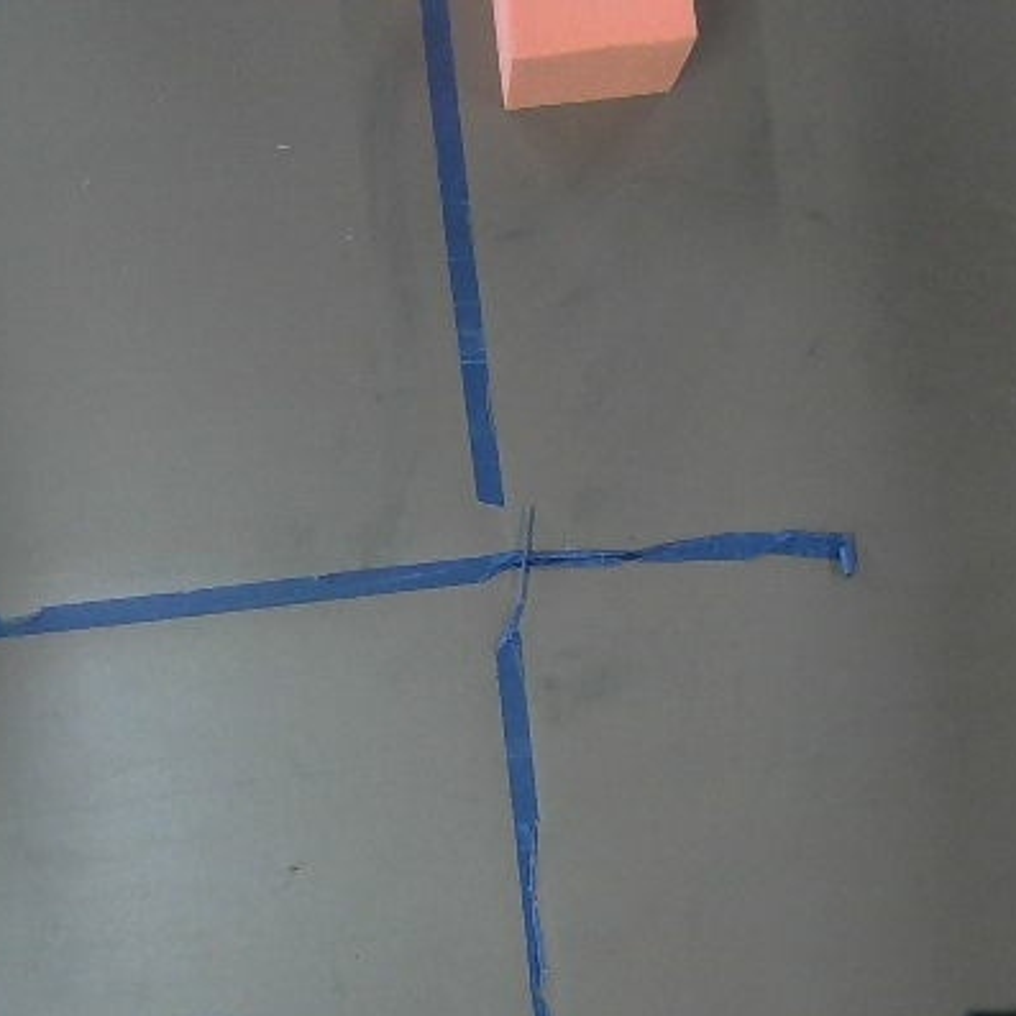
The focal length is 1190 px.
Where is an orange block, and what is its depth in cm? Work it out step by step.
Position in the image: (564, 49)
Edge pixels: (500, 55), (687, 55)
Apparent span = 687 − 500 = 187 px
Real span ≈ 6.0 cm
Depth = focal length × real span ÷ apparent span = 1190 × 6.0 ÷ 187 = 38.2 cm
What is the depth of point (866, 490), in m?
0.442
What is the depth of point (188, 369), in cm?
43.0
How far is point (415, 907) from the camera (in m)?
0.464
